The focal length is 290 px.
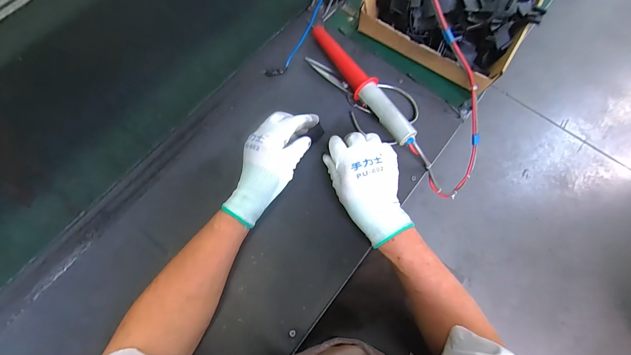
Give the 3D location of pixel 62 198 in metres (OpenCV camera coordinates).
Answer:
(-0.369, 0.031, 0.419)

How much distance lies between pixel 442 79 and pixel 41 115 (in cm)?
66.8

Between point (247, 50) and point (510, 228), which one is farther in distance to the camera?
point (510, 228)

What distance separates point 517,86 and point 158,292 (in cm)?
179.7

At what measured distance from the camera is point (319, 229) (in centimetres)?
40.8

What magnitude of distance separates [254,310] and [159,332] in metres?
0.113

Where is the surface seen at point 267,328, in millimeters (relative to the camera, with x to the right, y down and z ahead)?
(-63, 196, 374)

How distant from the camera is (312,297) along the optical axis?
384mm

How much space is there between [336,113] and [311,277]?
10.18 inches

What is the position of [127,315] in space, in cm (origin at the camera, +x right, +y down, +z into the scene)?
(-21.0, 15.5, 32.1)

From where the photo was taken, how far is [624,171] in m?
1.424

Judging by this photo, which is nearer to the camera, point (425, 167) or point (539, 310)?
point (425, 167)

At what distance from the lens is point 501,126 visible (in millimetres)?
1378

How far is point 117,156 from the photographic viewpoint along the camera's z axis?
1.436 feet

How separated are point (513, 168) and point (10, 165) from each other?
5.204 feet

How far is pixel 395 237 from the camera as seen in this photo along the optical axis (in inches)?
14.39

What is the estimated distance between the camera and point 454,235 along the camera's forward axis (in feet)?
3.911

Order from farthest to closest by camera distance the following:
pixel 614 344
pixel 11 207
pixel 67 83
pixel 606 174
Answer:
1. pixel 606 174
2. pixel 614 344
3. pixel 67 83
4. pixel 11 207

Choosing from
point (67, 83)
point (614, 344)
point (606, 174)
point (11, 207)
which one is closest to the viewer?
point (11, 207)

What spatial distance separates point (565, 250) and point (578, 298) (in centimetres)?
18.0

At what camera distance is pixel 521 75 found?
152.9 centimetres

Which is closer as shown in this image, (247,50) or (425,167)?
(425,167)

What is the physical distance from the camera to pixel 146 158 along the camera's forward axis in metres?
0.438
